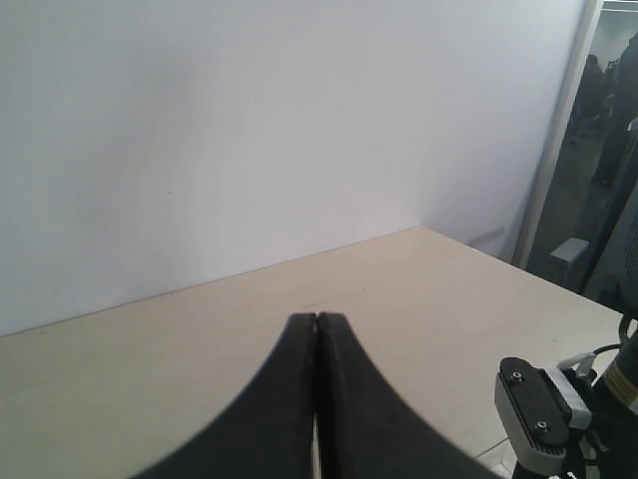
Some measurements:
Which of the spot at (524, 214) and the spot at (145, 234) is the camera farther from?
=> spot at (524, 214)
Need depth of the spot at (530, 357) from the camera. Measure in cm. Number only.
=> 70.9
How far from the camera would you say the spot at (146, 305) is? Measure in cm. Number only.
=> 72.5
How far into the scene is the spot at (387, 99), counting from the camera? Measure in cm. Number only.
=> 93.1
